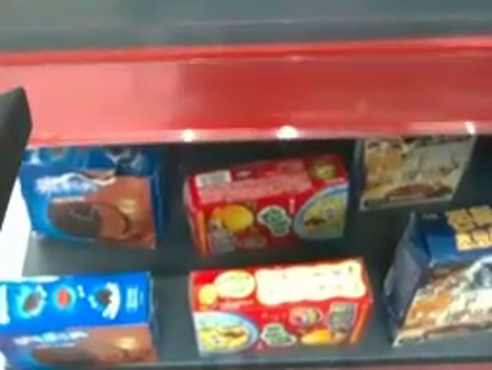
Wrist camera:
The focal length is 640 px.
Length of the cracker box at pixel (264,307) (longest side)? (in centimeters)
15 cm

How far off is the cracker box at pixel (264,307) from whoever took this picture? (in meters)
0.52 m

